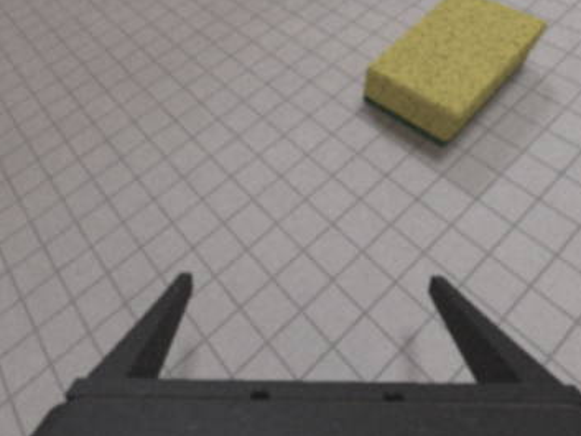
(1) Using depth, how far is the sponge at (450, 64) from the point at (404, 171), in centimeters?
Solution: 7.6cm.
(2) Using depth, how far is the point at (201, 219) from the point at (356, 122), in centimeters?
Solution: 13.2cm.
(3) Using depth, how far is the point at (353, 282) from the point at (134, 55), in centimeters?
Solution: 28.5cm.
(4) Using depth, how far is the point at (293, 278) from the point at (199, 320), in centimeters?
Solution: 6.0cm.
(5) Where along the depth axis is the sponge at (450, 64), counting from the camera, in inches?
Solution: 8.3in.
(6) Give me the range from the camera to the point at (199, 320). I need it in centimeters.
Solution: 19.1cm.
